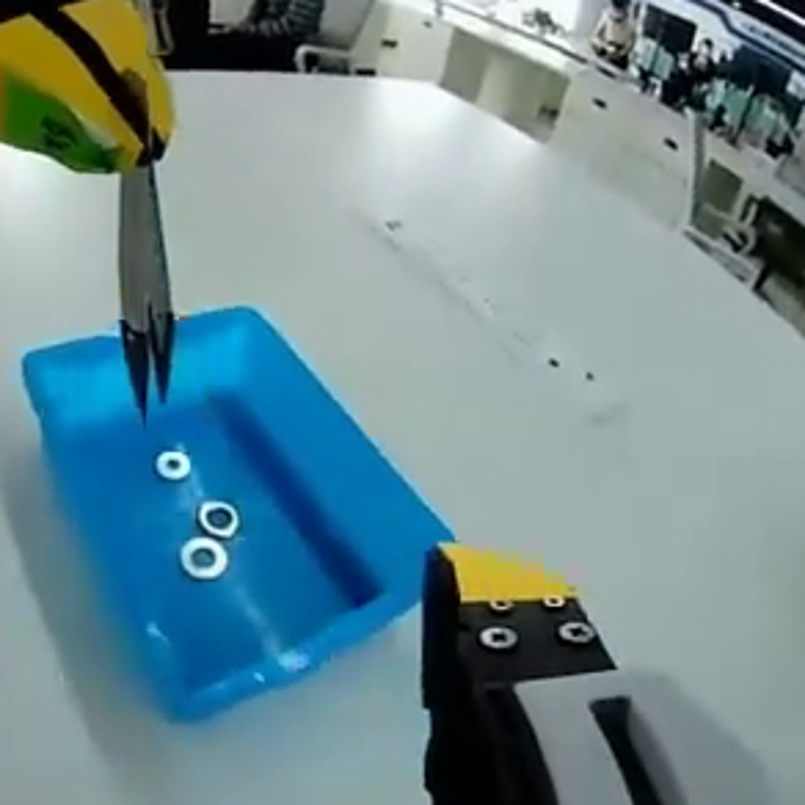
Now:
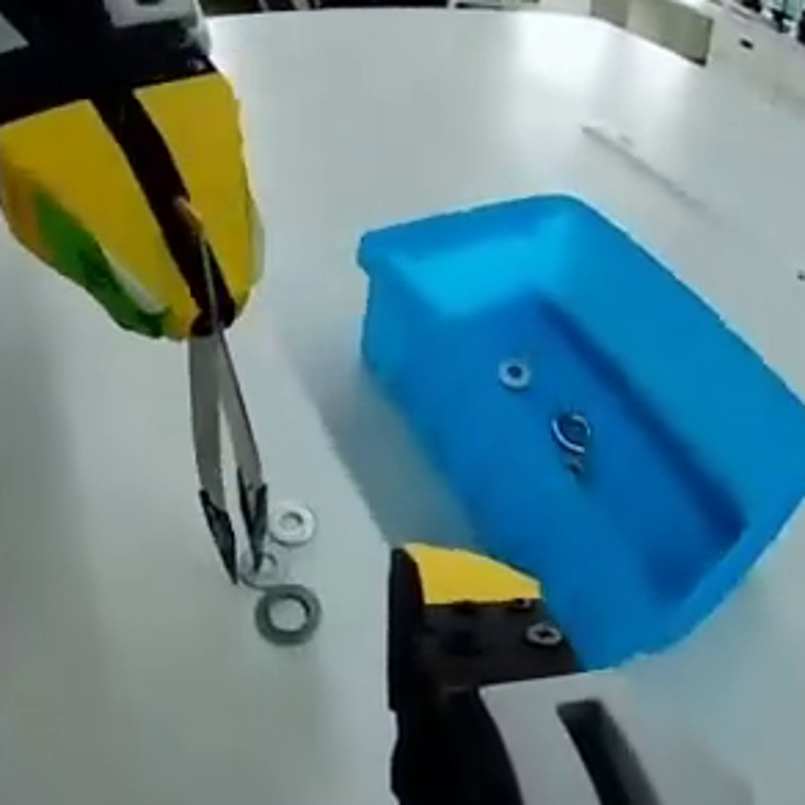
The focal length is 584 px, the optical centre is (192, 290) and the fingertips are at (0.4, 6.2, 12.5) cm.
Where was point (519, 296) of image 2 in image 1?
[193, 397]
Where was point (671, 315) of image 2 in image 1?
[320, 425]
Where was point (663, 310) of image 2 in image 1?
[314, 419]
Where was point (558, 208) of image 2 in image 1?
[237, 319]
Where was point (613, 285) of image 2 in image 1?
[277, 392]
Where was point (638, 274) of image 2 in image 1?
[296, 386]
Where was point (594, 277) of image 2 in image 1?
[264, 383]
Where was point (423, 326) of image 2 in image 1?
[73, 434]
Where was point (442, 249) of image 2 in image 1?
[106, 363]
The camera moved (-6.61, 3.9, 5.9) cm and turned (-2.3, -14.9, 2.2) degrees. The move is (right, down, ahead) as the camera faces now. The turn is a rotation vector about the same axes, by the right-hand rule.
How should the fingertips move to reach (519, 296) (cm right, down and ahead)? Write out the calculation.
In image 1: (193, 397)
Lens distortion: too large to triangulate
Depth by eye ≈ 24.1 cm
Right of the camera ≈ 15.2 cm
Down from the camera ≈ 0.3 cm
From the fingertips = (right, down, depth) - fingertips = (15.2, 0.3, 24.1) - (0.4, 6.2, 12.5) = (14.8, -5.9, 11.6) cm
Between the fingers? no
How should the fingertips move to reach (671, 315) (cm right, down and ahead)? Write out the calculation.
In image 1: (320, 425)
Lens distortion: too large to triangulate
Depth by eye ≈ 17.5 cm
Right of the camera ≈ 19.1 cm
Down from the camera ≈ 1.0 cm
From the fingertips = (right, down, depth) - fingertips = (19.1, 1.0, 17.5) - (0.4, 6.2, 12.5) = (18.7, -5.2, 5.0) cm
Between the fingers? no
